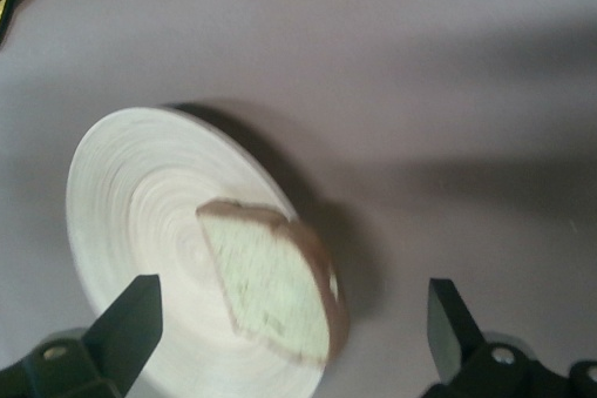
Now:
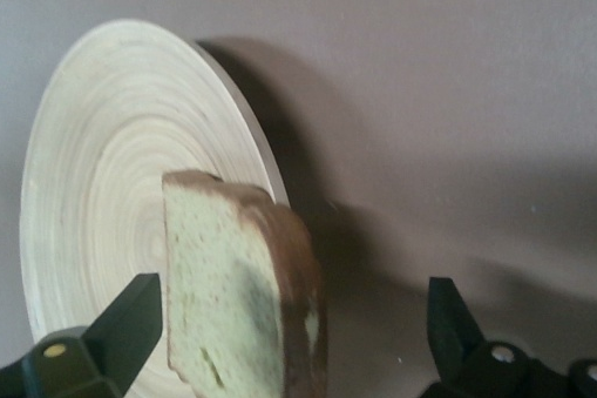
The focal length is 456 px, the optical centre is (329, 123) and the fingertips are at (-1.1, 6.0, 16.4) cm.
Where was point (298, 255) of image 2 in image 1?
[316, 248]
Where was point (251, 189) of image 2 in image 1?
[271, 211]
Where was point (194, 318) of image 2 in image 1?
[250, 298]
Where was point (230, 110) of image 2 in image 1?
[236, 158]
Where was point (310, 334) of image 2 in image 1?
[333, 288]
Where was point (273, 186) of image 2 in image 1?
[284, 204]
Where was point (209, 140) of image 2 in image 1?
[222, 177]
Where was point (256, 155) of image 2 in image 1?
[264, 185]
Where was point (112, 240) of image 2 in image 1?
[158, 257]
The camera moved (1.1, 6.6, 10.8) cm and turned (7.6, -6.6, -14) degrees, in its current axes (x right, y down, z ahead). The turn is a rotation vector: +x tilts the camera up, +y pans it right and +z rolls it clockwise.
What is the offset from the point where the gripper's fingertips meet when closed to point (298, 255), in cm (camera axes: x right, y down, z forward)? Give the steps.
In image 1: (316, 248)
Lens distortion: small
Corrected for the turn = (316, 248) rotated by (-7.6, 6.6, 14) degrees = (330, 314)
Parallax in y = 314 − 255 = 59 px
Pixels from centre = 314 − 123 = 191 px
Depth = (focal length × move down − pixels from centre × move ahead) ÷ parallax = (456 × 6.6 − 191 × 10.8) ÷ 59 = (3009.6 − 2062.8) ÷ 59 = 946.8 ÷ 59 = 16.0 cm
Right of the camera = (x − centre x) × depth ÷ focal length = (298 − 329) × 16.0 ÷ 456 = -1.1 cm
Down from the camera = (y − centre y) × depth ÷ focal length = (255 − 123) × 16.0 ÷ 456 = 4.6 cm
Offset = (right, down, depth) − fingertips = (-1.1, 4.6, 16.0) − (-1.1, 6.0, 16.4) = (0.0, -1.4, -0.4) cm
If I closed now, would that point be between the fingertips? maybe
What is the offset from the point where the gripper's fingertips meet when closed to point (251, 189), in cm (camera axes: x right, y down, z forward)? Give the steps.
In image 1: (271, 211)
Lens distortion: small
Corrected for the turn = (271, 211) rotated by (-7.6, 6.6, 14) degrees = (295, 263)
Parallax in y = 263 − 189 = 74 px
Pixels from centre = 263 − 123 = 140 px
Depth = (focal length × move down − pixels from centre × move ahead) ÷ parallax = (456 × 6.6 − 140 × 10.8) ÷ 74 = (3009.6 − 1512) ÷ 74 = 1497.6 ÷ 74 = 20.2 cm
Right of the camera = (x − centre x) × depth ÷ focal length = (251 − 329) × 20.2 ÷ 456 = -3.5 cm
Down from the camera = (y − centre y) × depth ÷ focal length = (189 − 123) × 20.2 ÷ 456 = 2.9 cm
Offset = (right, down, depth) − fingertips = (-3.5, 2.9, 20.2) − (-1.1, 6.0, 16.4) = (-2.4, -3.1, 3.8) cm
If I closed now, would that point be between the fingertips? no
